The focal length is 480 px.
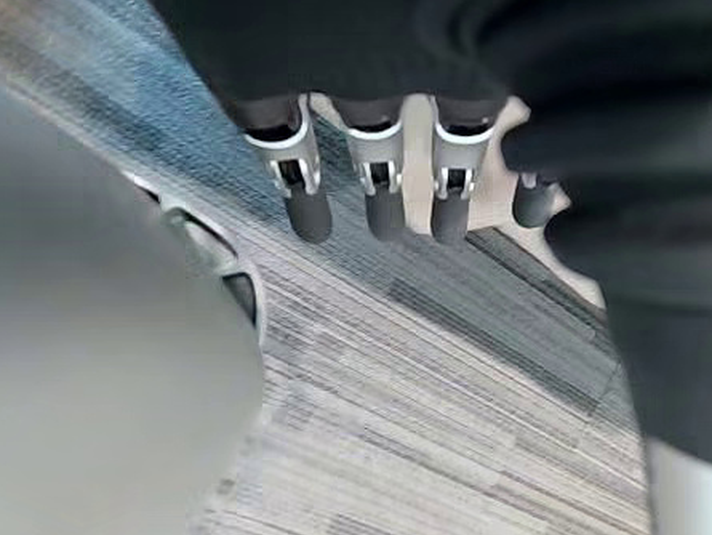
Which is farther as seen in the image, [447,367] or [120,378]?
[447,367]

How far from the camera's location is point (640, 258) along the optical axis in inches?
2.21

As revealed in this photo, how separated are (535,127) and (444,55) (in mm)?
20

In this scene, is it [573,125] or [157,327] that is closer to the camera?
[573,125]

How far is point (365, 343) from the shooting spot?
59.9cm

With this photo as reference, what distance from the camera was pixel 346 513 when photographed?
613 millimetres

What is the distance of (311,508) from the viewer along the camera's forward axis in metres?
0.600

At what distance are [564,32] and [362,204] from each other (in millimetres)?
524

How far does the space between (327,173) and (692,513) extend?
526mm

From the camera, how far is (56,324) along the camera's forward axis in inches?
5.20

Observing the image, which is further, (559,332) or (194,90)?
(559,332)

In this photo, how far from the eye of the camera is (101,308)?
0.144 meters

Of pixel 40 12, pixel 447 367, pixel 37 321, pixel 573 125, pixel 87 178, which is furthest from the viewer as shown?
pixel 447 367

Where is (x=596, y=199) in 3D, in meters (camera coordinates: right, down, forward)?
(0.032, -0.009, 0.061)

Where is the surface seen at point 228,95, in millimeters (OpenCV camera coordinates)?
(-25, -34, 100)

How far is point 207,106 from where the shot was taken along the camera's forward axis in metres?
0.528

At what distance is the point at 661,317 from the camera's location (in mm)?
60

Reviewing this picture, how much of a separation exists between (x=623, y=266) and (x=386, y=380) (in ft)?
1.873

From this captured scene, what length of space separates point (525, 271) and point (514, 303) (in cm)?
4.7

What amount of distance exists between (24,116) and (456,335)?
0.551 m

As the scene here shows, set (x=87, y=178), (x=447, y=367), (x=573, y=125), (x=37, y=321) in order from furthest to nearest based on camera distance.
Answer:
(x=447, y=367), (x=87, y=178), (x=37, y=321), (x=573, y=125)

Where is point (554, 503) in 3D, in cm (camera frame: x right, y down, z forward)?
(29.9, 35.5, 70.4)

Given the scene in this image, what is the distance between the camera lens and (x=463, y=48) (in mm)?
70
